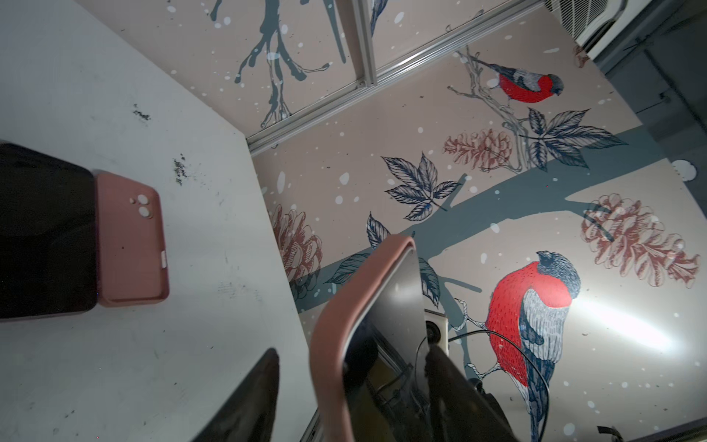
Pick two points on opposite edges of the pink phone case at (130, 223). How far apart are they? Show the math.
Real span ≈ 15.2 cm
Opposite edges: (129, 179), (134, 304)
Span in the image = √((134 − 129)² + (304 − 179)²) = 125 px
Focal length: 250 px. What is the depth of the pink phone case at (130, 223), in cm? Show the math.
Depth = focal length × real span ÷ span in the image = 250 × 15.2 ÷ 125 = 30.4 cm
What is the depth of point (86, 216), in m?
0.258
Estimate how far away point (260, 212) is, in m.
0.657
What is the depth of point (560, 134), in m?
0.621
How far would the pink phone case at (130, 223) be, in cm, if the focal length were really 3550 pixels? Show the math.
Depth = focal length × real span ÷ span in the image = 3550 × 15.2 ÷ 125 = 431.7 cm
